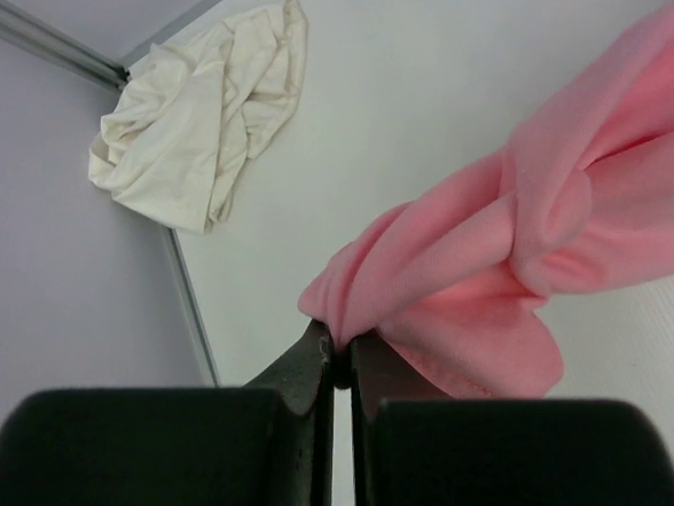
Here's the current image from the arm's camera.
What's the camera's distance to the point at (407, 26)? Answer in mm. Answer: 488 mm from the camera.
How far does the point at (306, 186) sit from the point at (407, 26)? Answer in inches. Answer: Estimated: 8 in.
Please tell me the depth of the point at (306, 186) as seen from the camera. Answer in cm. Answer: Close to 52 cm.
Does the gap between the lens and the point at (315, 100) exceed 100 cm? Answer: no
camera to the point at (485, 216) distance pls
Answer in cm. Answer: 12 cm.
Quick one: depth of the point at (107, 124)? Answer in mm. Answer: It's about 572 mm away.
